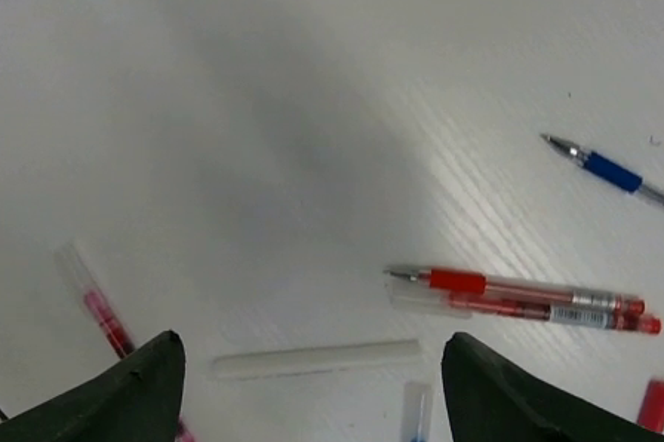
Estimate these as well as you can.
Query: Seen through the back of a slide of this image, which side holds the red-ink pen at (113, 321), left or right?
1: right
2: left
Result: 1
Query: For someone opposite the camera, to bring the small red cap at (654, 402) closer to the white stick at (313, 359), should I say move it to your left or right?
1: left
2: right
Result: 2
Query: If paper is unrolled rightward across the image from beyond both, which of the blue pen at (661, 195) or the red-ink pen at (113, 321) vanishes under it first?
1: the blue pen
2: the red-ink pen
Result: 2
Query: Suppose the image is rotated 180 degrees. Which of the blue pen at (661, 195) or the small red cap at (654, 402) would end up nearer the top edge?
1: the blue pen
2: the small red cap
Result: 2
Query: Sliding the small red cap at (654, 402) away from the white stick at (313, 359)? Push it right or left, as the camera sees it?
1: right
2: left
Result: 1
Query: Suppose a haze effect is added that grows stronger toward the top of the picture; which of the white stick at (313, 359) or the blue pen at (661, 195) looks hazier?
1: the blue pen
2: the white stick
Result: 1
